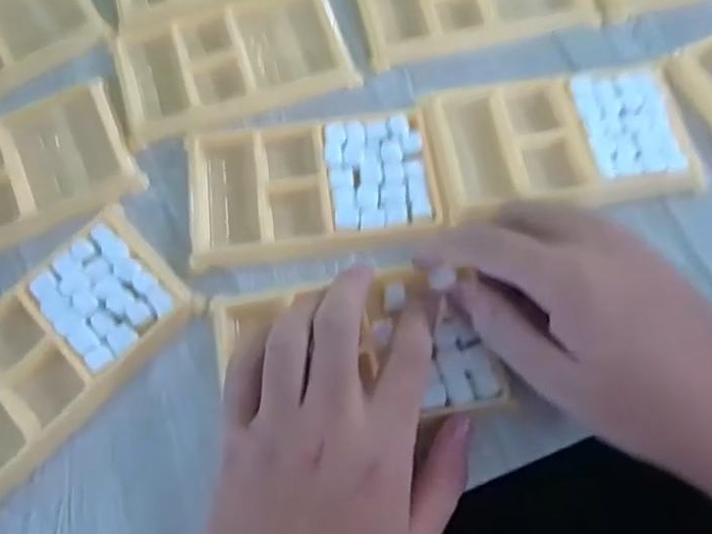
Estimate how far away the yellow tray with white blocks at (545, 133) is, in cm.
31.1
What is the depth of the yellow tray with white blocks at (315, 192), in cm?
31.3
